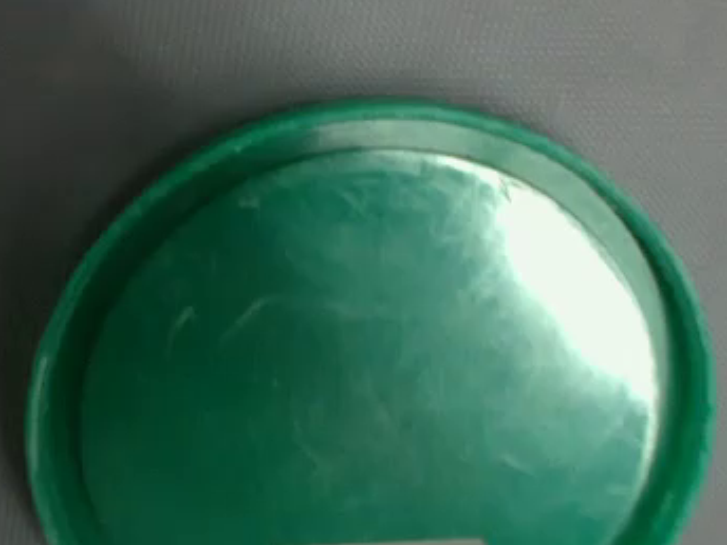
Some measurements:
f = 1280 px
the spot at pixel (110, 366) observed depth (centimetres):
16.5
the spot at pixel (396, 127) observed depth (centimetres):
15.7
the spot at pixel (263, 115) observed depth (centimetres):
15.8
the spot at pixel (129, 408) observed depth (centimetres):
16.6
